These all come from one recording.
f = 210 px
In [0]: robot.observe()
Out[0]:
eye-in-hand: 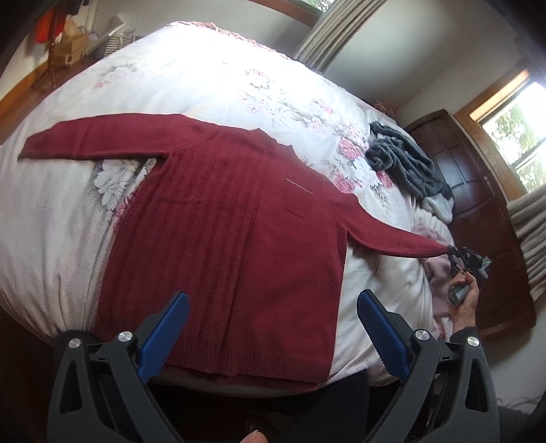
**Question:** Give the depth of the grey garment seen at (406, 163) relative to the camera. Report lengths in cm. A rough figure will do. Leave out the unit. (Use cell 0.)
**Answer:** 86

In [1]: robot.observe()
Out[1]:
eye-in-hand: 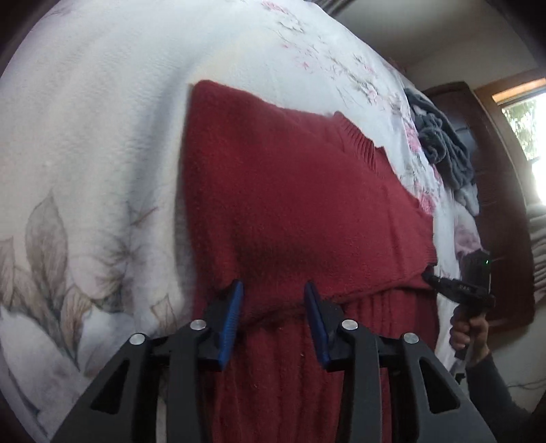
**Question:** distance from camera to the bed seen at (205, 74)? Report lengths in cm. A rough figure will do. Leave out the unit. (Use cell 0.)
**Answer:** 60

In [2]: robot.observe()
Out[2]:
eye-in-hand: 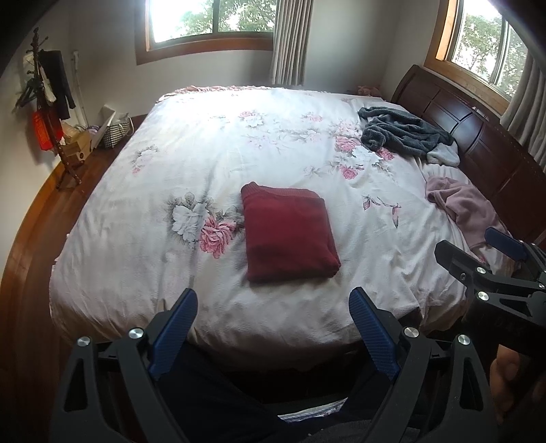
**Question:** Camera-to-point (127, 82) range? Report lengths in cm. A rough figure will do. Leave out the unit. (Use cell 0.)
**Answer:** 40

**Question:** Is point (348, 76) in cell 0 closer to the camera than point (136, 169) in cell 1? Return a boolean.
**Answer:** false

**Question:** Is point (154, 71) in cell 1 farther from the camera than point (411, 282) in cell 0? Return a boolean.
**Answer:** false

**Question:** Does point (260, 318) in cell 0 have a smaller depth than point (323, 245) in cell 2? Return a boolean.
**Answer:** true

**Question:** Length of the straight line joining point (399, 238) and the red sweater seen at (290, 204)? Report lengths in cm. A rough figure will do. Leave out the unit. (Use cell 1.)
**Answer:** 18

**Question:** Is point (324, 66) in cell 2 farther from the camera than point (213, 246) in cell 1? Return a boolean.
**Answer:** true

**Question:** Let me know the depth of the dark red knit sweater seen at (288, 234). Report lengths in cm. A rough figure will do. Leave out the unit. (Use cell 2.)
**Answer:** 54

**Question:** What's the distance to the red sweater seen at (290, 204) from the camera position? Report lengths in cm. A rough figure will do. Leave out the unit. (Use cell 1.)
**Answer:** 14

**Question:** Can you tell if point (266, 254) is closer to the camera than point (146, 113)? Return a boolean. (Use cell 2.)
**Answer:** true

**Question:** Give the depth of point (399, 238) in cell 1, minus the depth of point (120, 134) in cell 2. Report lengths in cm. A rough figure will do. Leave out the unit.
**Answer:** -133

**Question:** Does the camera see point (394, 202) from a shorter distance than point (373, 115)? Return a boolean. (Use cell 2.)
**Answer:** true

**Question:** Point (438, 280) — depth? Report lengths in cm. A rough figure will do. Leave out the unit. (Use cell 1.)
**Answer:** 29

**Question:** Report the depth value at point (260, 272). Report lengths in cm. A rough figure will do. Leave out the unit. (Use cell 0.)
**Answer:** 36

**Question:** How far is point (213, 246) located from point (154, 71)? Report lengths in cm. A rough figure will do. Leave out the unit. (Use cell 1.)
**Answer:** 16

